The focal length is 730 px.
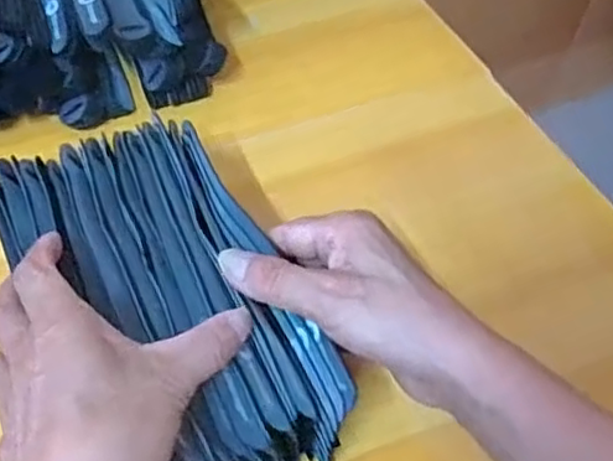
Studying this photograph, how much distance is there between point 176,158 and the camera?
1.402ft

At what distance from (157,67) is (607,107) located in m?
0.967

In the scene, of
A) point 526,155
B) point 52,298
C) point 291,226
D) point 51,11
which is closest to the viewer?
point 52,298

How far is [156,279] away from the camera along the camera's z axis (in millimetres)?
382

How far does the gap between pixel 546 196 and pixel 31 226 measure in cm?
39.6

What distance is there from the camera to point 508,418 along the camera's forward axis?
34.5cm

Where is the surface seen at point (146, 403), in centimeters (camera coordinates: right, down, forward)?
(-6.7, 7.1, 30.6)

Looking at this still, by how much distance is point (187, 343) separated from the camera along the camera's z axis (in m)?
0.338

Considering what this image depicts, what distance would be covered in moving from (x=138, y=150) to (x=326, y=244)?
0.128 m

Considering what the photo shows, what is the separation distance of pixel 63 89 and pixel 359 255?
0.298 metres

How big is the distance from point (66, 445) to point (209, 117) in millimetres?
348

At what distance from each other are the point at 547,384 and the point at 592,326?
0.278 meters

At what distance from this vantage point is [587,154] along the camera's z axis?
1.353 metres

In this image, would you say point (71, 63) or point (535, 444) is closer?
point (535, 444)

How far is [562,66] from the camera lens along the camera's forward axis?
1.283 meters

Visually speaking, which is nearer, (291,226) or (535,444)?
(535,444)

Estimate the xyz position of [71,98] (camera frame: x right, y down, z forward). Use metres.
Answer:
(-0.183, -0.102, 0.544)

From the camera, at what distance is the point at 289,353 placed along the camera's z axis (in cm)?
38.0

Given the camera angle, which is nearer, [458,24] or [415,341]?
[415,341]

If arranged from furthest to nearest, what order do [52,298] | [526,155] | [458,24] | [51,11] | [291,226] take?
[458,24], [526,155], [51,11], [291,226], [52,298]

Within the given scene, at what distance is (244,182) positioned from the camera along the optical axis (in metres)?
0.546

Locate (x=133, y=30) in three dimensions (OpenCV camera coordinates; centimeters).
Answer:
(-12.7, -14.6, 51.1)

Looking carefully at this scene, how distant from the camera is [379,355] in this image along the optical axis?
13.88 inches
